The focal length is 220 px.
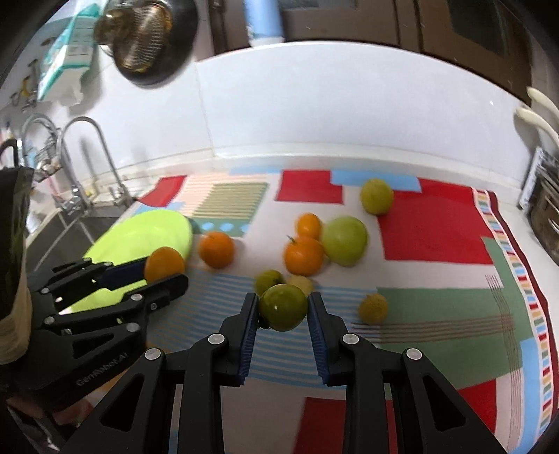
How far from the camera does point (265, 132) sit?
35.4 cm

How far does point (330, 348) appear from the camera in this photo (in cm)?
7.0

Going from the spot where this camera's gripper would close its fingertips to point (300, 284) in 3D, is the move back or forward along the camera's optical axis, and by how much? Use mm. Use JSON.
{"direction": "forward", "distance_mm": 54}

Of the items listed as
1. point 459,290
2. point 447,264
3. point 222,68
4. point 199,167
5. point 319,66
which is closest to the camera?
point 459,290

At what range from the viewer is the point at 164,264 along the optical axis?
14.1 centimetres

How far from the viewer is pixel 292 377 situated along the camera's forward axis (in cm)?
14.3

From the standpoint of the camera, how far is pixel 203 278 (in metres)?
0.224

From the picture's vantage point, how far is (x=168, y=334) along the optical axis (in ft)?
0.570

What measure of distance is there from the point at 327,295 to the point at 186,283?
12.6 cm

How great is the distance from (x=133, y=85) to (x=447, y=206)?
2.173ft

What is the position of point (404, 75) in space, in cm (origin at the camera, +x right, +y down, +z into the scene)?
(19.5, -26.3, 22.6)

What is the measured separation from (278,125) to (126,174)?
17.44 inches

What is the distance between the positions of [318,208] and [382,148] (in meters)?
0.173

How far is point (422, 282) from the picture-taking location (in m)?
0.191

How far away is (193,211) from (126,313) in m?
0.264

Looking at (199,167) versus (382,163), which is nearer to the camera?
(382,163)

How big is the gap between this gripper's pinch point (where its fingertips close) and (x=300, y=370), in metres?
0.069

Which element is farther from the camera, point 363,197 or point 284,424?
point 363,197

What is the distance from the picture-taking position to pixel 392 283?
19.6 centimetres

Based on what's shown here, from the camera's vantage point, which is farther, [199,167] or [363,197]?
[199,167]

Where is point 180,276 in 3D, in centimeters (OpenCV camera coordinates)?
(-7.5, 2.6, 14.3)

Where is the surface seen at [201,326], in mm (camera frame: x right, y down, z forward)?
(-76, 81, 180)

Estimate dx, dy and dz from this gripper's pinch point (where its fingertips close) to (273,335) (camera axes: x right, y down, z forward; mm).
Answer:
(-9, 45, 42)

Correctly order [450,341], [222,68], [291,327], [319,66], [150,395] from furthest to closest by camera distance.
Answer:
[222,68] → [319,66] → [450,341] → [291,327] → [150,395]

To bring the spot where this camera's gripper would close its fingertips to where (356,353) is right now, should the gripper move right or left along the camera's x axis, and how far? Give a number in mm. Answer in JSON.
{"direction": "right", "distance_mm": 25}

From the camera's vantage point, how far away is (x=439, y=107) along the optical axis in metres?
0.241

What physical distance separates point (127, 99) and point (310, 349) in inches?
23.10
